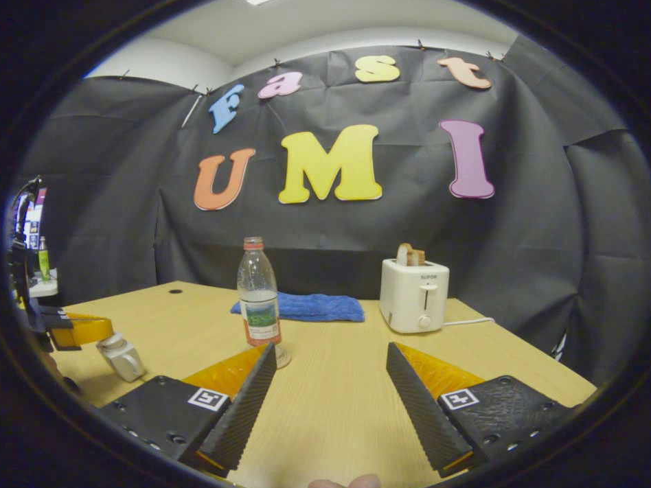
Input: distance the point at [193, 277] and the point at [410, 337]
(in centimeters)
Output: roughly 92.5 centimetres
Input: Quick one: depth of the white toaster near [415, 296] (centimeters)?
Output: Its depth is about 39.2 centimetres.
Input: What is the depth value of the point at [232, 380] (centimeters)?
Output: It's roughly 8.5 centimetres from the lens.
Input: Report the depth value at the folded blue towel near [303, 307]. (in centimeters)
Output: Approximately 56.7 centimetres.
